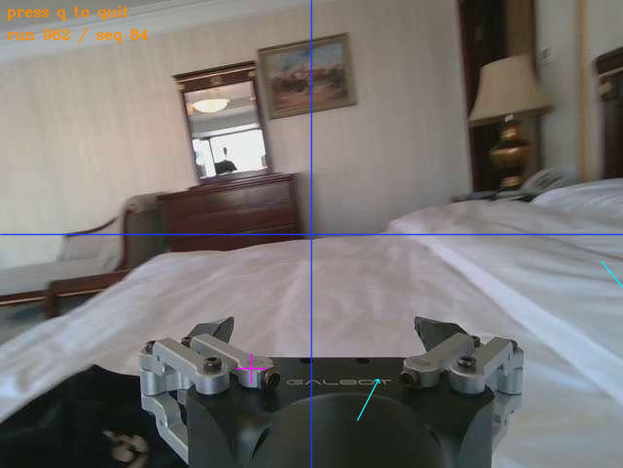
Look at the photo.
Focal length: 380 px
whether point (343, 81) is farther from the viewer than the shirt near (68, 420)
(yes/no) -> Yes
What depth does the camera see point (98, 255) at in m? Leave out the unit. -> 3.35
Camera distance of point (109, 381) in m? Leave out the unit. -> 0.54
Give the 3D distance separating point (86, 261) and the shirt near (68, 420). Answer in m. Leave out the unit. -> 3.30
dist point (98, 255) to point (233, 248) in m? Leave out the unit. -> 1.25
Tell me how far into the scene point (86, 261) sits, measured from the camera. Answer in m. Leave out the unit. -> 3.29
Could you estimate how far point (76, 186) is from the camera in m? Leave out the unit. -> 3.57
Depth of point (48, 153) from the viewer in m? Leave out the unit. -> 3.51
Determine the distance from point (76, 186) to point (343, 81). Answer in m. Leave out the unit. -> 2.65
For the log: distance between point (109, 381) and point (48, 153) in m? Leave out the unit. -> 3.79
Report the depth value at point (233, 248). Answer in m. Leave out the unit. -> 3.15
